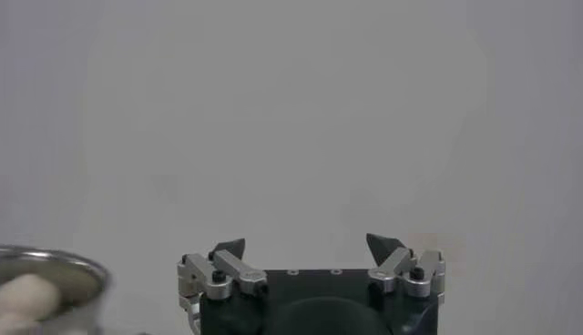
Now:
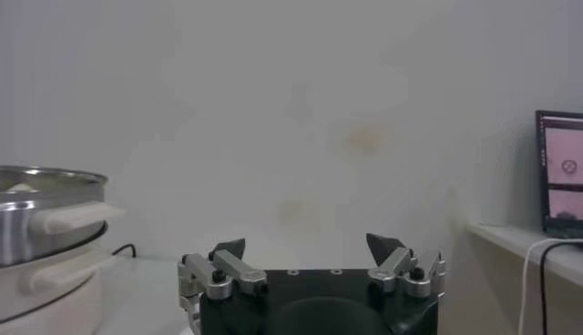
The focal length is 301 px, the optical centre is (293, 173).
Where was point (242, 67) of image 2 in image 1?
[292, 147]
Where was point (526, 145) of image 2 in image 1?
out of view
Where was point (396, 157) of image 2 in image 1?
[481, 278]
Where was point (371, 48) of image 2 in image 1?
[451, 135]
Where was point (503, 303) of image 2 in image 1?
out of view
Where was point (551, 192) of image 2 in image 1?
out of view
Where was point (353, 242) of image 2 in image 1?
out of view
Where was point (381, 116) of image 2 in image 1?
[461, 221]
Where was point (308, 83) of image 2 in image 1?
[368, 171]
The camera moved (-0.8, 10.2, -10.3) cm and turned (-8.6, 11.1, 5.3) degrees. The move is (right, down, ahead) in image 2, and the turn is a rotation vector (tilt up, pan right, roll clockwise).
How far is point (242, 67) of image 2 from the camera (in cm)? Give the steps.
Same point in image 1: (292, 147)
Lens distortion: small
Without the rotation = (292, 147) rotated by (8.6, -11.1, -5.3) degrees = (227, 102)
Disparity in y = 102 - 67 = 35 px
Pixels from centre = 102 - 173 = -71 px
Depth = (focal length * move down - pixels from centre * move ahead) / disparity = (301 * 10.2 - (-71) * (-10.3)) / 35 = (3070.2 - 731.3) / 35 = 2338.9 / 35 = 66.8 cm
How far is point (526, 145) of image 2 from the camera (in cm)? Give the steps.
Same point in image 1: out of view, so can't triangulate
Estimated depth ~ 64.2 cm
